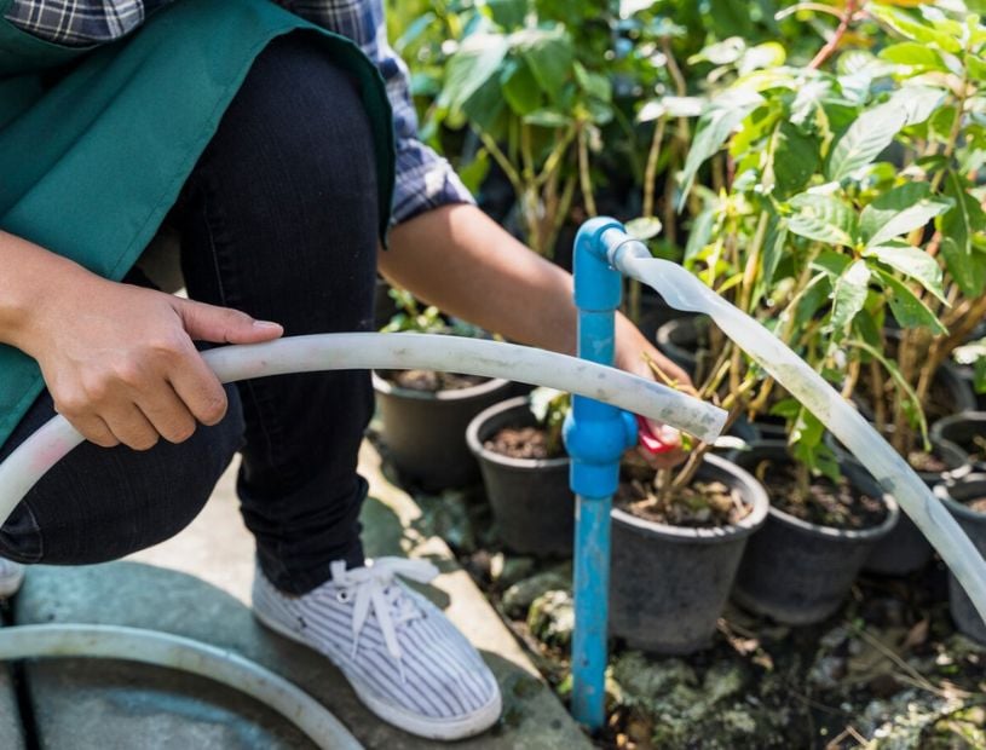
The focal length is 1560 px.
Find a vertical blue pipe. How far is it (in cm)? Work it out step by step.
Location: (593, 469)
Edges: (589, 727), (597, 219)
Apparent span = √((597 - 589)² + (727 - 219)²) = 508 px
Physical span ≈ 39.4 cm
Distance from the camera = focal length · physical span / apparent span = 1560 · 39.4 / 508 = 121.0 cm
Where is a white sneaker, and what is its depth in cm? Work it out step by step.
Location: (388, 647)
Edges: (258, 567), (497, 717)
Apparent span = √((497 - 258)² + (717 - 567)²) = 282 px
Physical span ≈ 23.8 cm
Distance from the camera = focal length · physical span / apparent span = 1560 · 23.8 / 282 = 131.7 cm
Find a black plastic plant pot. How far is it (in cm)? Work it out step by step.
Location: (678, 571)
Edges: (627, 644), (745, 472)
Apparent span = √((745 - 627)² + (644 - 472)²) = 209 px
Physical span ≈ 19.3 cm
Distance from the camera = focal length · physical span / apparent span = 1560 · 19.3 / 209 = 144.1 cm
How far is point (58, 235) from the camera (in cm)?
106.5
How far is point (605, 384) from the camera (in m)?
0.998
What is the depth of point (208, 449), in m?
1.139
